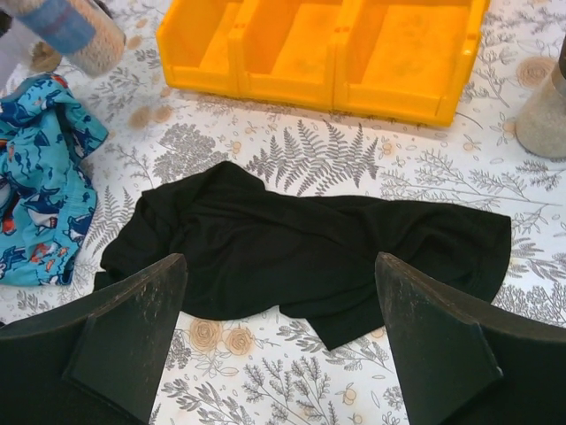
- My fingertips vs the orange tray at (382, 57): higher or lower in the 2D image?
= Lower.
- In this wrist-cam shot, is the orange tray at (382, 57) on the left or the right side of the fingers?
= right
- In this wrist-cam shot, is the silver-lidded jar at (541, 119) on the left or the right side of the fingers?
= right
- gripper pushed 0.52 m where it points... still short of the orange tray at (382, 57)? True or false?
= False.
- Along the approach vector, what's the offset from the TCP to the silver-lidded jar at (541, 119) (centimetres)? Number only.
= 16.7
